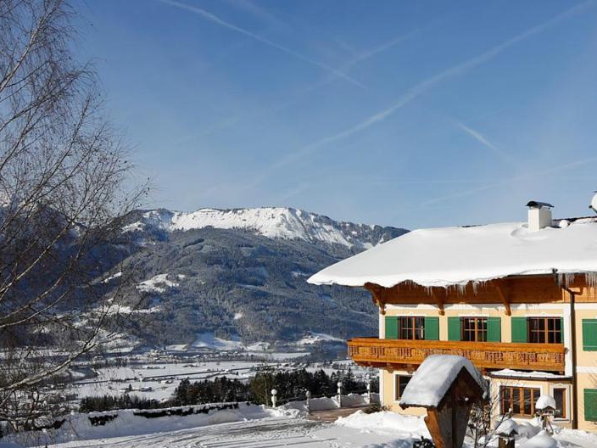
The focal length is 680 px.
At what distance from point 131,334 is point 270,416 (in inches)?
916

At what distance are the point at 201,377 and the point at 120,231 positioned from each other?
66.6 m

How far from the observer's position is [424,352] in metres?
27.0

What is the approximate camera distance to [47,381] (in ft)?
29.9

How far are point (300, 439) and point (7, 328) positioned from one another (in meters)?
16.5

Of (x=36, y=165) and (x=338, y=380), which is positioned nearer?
(x=36, y=165)

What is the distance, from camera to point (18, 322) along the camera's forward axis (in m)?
8.69

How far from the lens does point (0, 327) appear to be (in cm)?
856

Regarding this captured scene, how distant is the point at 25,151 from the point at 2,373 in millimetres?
2994

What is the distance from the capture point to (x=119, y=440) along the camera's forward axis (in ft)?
79.8

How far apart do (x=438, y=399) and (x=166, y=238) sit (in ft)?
22.1

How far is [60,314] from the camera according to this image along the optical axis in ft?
30.0

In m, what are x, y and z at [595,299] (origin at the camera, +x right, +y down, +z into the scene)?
(10.35, 2.65, 23.87)

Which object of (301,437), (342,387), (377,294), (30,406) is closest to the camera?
(30,406)

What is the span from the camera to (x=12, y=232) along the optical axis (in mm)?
8778

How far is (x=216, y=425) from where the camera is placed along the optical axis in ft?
93.5

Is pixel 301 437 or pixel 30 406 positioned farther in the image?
pixel 301 437

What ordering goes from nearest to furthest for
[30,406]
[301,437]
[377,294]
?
[30,406]
[301,437]
[377,294]

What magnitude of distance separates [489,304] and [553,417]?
15.3 ft

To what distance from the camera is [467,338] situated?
88.5 ft

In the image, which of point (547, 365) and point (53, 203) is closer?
point (53, 203)

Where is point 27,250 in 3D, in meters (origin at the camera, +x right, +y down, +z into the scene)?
(-3.53, 0.35, 8.81)

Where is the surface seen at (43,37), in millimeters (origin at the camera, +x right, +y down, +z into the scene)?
(-3543, -2585, 9386)
